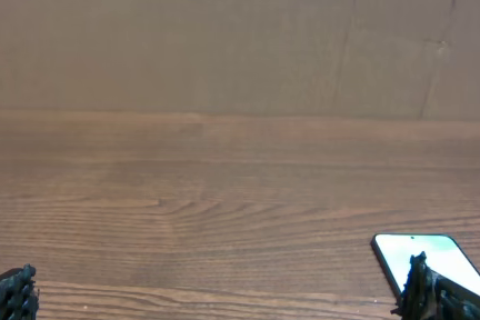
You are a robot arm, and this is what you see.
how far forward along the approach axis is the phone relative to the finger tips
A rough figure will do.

196 millimetres

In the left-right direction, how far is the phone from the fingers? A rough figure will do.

176 millimetres right

